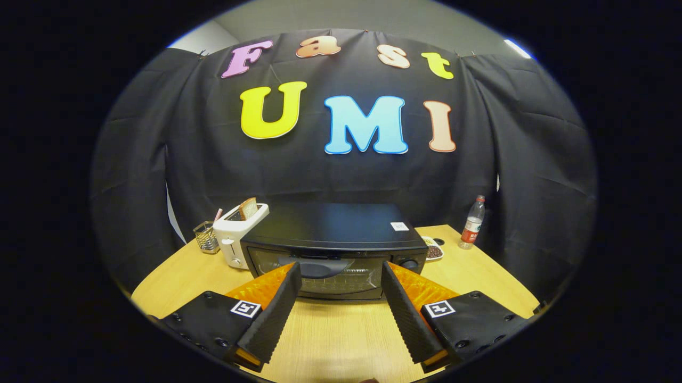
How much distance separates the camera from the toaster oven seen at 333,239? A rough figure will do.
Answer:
27 cm
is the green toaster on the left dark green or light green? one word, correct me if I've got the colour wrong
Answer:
White
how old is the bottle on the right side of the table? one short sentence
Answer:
I can't tell the bottle's age from a photo.
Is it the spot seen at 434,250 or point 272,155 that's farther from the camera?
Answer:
Point 272,155
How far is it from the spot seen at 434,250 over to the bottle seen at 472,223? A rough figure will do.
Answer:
17 cm
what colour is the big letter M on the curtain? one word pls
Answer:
Blue
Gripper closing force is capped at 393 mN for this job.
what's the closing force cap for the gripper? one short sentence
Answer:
The closing force is capped at 393 mN.
